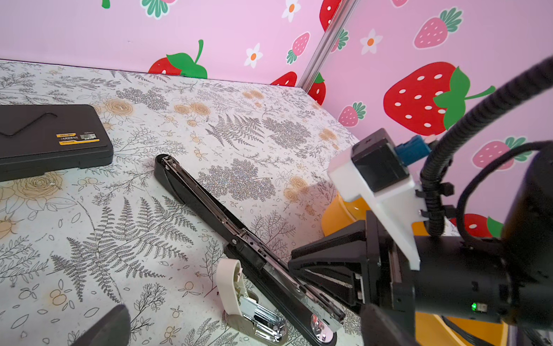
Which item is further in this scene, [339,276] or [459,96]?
[459,96]

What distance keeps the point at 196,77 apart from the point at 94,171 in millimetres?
396

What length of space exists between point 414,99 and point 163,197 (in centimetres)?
69.8

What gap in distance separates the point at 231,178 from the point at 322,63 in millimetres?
654

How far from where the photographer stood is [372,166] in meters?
0.17

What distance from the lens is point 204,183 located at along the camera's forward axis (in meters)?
0.33

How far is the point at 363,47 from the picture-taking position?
77.0cm

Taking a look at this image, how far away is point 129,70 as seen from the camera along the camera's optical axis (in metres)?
0.47

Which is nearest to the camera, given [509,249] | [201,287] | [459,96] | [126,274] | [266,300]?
[509,249]

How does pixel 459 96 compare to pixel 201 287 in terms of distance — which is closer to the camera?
pixel 201 287

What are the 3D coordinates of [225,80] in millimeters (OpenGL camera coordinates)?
(-147, 240, -655)

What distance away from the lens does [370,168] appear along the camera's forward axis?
17.5 centimetres

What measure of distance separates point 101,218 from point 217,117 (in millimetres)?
292

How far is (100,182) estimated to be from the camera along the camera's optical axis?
0.837 feet

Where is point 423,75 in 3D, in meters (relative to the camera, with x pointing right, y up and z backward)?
(0.378, 0.238, -0.685)

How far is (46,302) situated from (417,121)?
2.670 feet

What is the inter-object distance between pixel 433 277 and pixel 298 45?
0.73 meters

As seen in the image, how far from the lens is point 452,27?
2.081 feet

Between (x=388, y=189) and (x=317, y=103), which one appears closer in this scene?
(x=388, y=189)

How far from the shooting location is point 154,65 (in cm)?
49.6

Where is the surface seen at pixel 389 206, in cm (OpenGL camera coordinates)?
(8.1, -2.3, -18.3)

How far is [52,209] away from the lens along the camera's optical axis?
0.21m

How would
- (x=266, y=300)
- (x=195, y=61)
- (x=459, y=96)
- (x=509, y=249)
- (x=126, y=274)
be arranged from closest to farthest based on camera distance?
(x=509, y=249) → (x=126, y=274) → (x=266, y=300) → (x=195, y=61) → (x=459, y=96)
